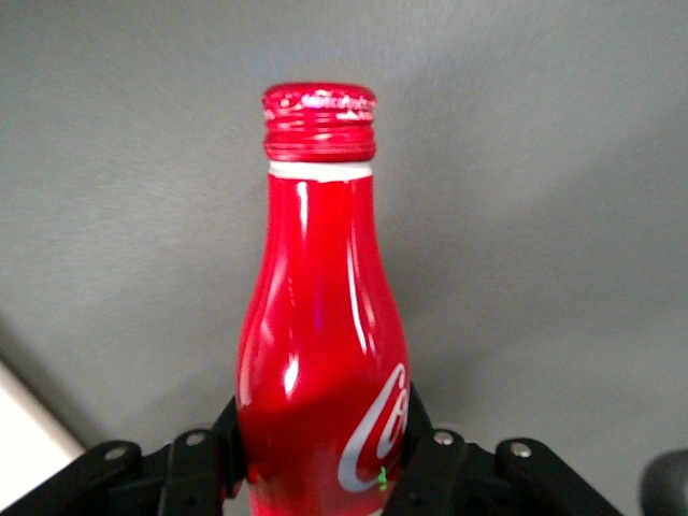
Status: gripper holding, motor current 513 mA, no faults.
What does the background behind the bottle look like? It is a plain grey surface with soft shadows.
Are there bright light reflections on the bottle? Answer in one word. Yes
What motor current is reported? 513 mA
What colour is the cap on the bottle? Red
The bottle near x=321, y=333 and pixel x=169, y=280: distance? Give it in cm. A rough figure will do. 11cm
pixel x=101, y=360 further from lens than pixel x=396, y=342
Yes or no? yes
